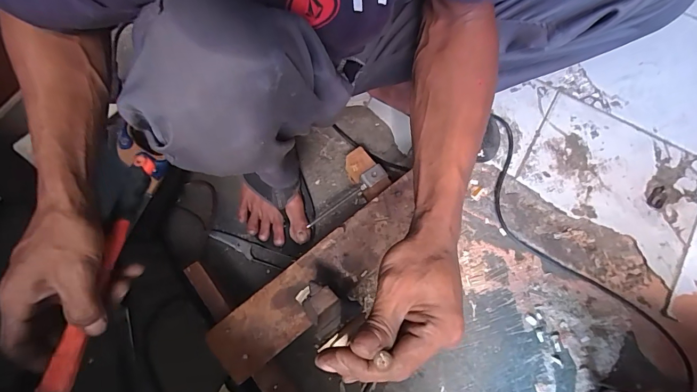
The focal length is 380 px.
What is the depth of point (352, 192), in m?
0.609
